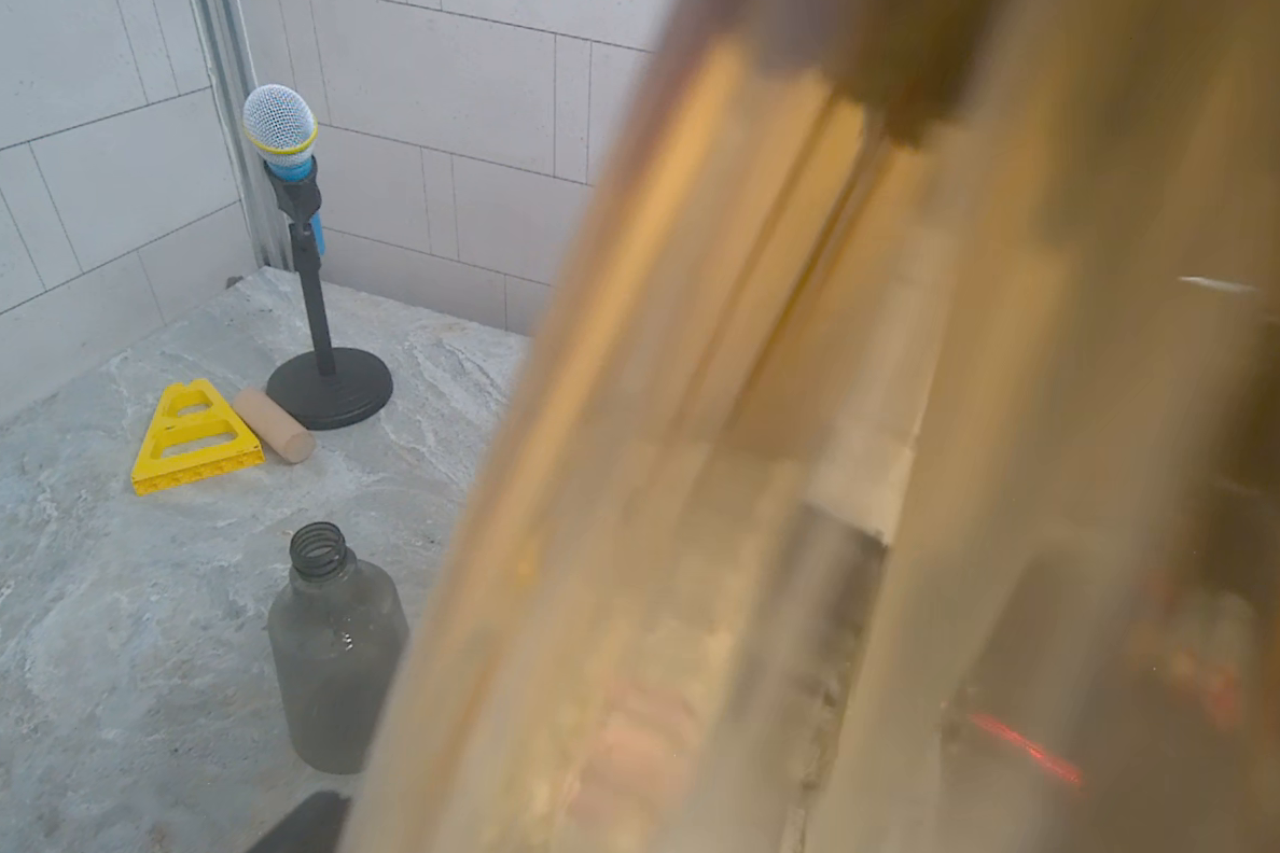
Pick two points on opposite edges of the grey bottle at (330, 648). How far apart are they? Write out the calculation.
Physical size ~ 12.3 cm
Edge pixels: (299, 754), (358, 559)
Apparent size = sqrt((358 - 299)**2 + (754 - 559)**2) = 204 px
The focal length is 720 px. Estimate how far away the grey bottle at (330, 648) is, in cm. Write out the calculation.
Distance = focal length * physical size / apparent size = 720 * 12.3 / 204 = 43.4 cm
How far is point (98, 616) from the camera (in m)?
0.491
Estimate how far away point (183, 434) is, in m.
0.623
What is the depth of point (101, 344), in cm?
71.6
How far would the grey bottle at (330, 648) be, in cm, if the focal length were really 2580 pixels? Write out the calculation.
Distance = focal length * physical size / apparent size = 2580 * 12.3 / 204 = 155.6 cm
